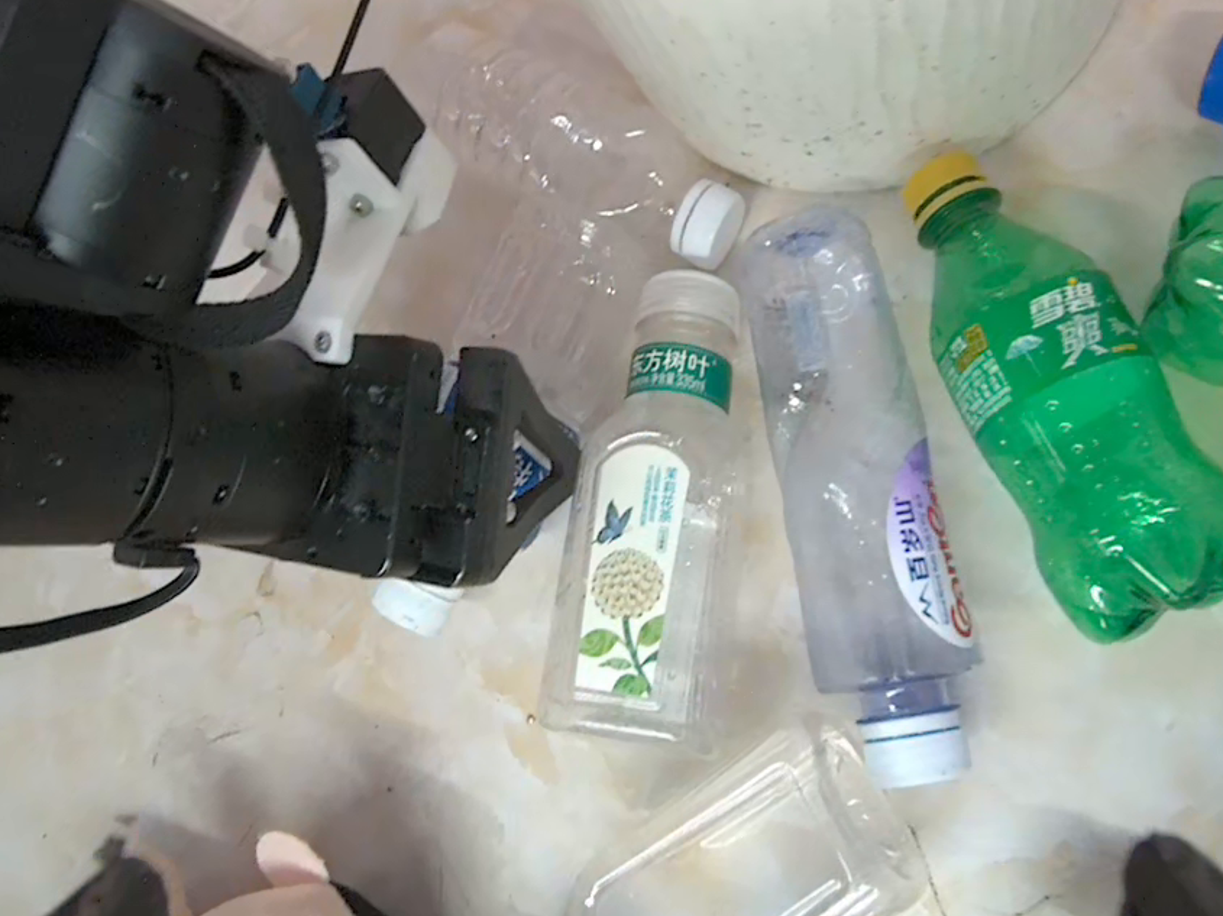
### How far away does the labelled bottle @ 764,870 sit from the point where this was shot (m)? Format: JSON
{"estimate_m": 0.284}

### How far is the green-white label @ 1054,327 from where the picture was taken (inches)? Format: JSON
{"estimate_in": 12.0}

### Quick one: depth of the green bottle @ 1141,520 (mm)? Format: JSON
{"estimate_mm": 282}

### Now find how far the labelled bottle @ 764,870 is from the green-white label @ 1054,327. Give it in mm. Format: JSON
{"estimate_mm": 176}

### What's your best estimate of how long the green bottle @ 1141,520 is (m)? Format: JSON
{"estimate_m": 0.159}

